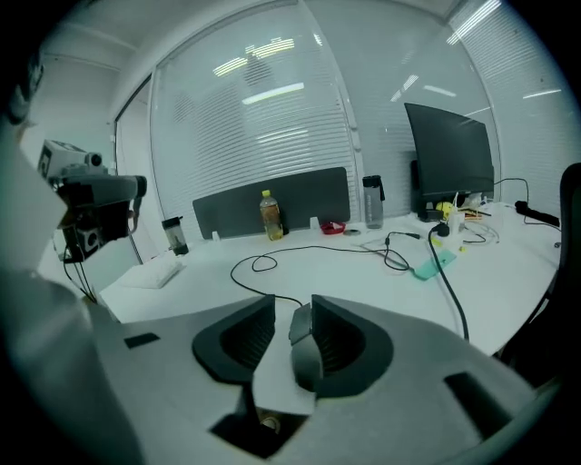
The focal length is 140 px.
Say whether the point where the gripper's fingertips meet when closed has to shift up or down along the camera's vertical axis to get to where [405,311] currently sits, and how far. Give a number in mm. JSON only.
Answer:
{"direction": "down", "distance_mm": 78}

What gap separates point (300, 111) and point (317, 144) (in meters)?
0.18

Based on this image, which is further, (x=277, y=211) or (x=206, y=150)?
(x=206, y=150)

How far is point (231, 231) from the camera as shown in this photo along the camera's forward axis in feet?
2.26

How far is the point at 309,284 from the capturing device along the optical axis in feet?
0.91

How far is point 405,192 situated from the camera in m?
0.52

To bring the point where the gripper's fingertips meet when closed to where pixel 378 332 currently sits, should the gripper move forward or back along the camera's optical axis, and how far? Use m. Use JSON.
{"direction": "back", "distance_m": 0.053}

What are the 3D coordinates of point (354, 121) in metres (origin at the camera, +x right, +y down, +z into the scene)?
(0.273, -0.459, 0.472)

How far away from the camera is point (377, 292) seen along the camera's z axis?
8.34 inches

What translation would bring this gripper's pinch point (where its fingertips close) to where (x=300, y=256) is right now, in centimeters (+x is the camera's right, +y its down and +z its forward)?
(3.6, 3.4, 29.7)

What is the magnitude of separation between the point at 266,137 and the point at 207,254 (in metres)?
0.59

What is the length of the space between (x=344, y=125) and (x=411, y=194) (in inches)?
17.56

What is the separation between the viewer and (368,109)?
0.45m

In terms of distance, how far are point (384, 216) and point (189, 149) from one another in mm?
1113

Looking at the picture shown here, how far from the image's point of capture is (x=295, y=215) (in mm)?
611

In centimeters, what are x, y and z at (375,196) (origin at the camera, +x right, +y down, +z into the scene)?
(30.7, -11.3, 44.9)

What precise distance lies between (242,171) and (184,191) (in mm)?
431

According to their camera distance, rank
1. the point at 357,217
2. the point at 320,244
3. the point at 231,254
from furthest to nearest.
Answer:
the point at 357,217 → the point at 231,254 → the point at 320,244

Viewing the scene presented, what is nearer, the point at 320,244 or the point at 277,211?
the point at 320,244

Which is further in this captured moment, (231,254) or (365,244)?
(231,254)

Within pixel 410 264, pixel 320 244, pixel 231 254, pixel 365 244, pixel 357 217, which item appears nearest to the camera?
pixel 410 264

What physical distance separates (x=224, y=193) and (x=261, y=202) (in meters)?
0.24

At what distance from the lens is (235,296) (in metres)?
0.28

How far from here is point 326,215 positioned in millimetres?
590

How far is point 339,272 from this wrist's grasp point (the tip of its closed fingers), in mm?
231

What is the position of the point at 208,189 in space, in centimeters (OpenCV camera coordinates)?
(-46.0, -21.2, 67.7)

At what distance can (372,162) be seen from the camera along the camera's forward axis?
51.5cm
